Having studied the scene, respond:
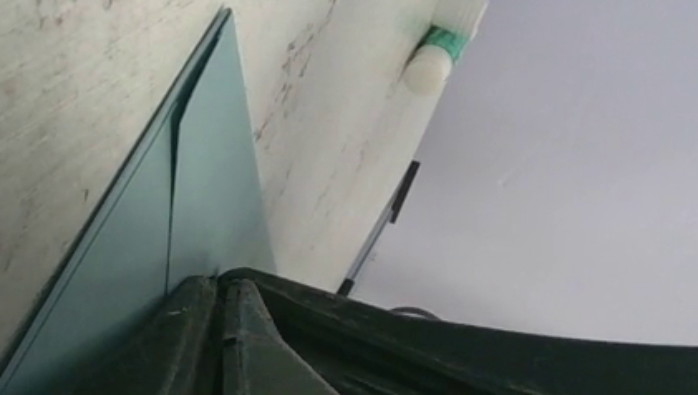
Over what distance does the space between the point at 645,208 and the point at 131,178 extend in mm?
774

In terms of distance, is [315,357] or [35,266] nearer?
[35,266]

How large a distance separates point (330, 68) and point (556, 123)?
0.62m

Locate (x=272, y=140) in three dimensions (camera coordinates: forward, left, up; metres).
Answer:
(0.163, 0.018, 0.013)

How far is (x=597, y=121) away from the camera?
0.75 metres

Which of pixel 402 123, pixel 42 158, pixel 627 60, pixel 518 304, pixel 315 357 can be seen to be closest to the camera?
pixel 42 158

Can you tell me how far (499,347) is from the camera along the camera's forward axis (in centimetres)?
16.3

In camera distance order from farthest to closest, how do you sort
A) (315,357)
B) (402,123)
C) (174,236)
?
(402,123) → (315,357) → (174,236)

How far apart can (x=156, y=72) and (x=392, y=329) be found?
92 millimetres

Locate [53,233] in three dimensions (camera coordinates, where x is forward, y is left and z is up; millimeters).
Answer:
(80, 35, -4)

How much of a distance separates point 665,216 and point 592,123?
0.438 feet

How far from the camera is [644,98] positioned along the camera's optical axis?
72.7cm

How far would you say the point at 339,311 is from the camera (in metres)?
0.16

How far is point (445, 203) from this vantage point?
86.3 centimetres

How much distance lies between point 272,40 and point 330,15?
34mm

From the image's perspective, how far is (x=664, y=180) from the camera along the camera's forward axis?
771 mm

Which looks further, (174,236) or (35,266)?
(174,236)

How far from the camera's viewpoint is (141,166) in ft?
0.32

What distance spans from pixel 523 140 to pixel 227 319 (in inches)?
27.35

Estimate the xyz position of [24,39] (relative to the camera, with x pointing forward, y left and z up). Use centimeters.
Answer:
(5.9, 2.8, 1.4)

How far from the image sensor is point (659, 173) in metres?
0.77

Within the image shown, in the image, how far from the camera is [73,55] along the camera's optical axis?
6.8 cm

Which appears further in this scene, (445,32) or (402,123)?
(402,123)
